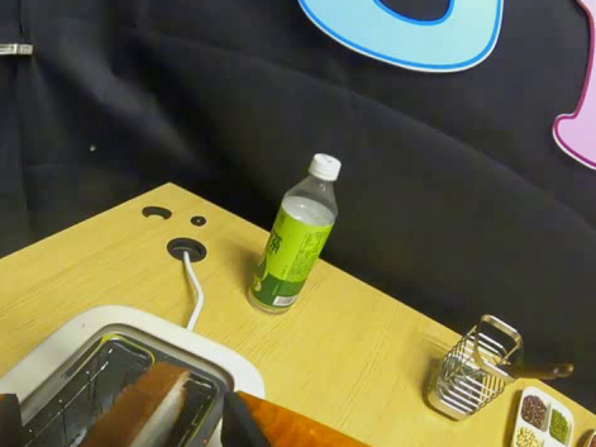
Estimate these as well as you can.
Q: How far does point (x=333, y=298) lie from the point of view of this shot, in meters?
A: 0.569 m, roughly.
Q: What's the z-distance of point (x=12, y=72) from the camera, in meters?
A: Approximately 0.598 m.
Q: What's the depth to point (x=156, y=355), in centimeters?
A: Estimated at 19.9 cm.
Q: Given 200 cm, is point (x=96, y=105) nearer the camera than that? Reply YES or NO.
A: YES
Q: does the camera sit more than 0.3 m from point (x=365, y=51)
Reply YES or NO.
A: YES
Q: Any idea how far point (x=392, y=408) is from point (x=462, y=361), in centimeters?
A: Approximately 10.4 cm.
